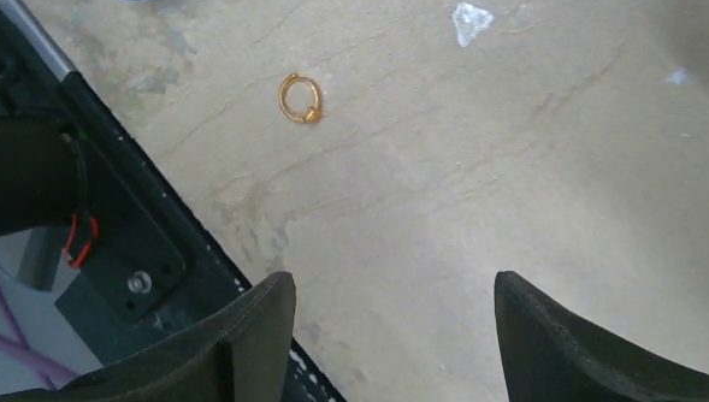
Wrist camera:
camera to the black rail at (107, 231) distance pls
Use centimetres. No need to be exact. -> 32 cm.
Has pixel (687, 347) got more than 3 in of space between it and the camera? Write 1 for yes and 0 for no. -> 1
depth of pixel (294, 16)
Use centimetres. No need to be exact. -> 25 cm.
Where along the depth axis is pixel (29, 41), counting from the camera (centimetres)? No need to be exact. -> 32 cm.
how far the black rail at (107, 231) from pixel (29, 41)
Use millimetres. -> 118 mm.
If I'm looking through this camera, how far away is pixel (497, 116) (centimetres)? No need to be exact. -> 22 cm.
